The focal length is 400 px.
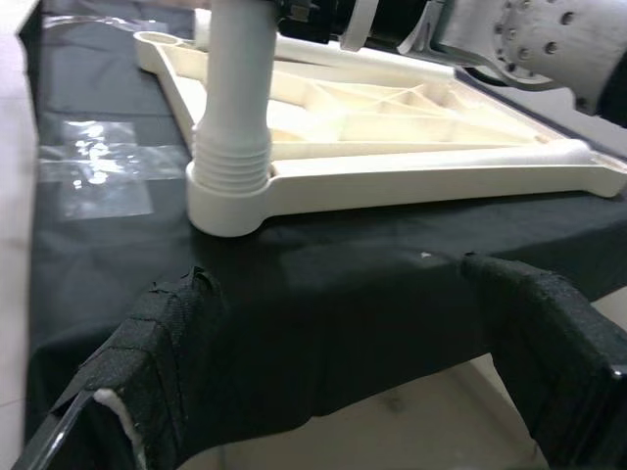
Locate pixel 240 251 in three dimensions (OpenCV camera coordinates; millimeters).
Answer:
(-47, 10, 243)

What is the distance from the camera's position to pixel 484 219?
33.6 centimetres

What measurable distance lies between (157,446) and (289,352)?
172 millimetres

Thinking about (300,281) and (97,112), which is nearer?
(300,281)

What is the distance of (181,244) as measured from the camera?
236 millimetres

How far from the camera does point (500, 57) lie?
8.62 inches

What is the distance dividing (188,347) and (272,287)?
0.148m

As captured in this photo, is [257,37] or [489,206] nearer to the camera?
[257,37]

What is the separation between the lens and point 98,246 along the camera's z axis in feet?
0.728

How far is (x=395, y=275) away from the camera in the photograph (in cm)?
25.8

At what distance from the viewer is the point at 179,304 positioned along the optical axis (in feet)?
0.262

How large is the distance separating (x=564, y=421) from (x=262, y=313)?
168mm

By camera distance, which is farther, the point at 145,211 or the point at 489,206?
the point at 489,206

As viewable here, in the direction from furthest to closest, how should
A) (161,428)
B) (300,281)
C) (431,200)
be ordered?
(431,200)
(300,281)
(161,428)

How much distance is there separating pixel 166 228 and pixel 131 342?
0.188 metres

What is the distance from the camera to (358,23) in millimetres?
200

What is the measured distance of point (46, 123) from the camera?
1.016 feet

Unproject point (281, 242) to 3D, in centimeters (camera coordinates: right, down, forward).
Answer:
(-2.4, 0.5, 25.7)

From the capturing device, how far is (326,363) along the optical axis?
255mm

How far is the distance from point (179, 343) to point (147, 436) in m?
0.016

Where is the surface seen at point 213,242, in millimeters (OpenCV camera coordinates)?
(-64, 4, 244)

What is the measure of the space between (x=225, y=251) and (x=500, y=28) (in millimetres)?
196

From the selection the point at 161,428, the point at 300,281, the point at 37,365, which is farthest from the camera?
the point at 300,281
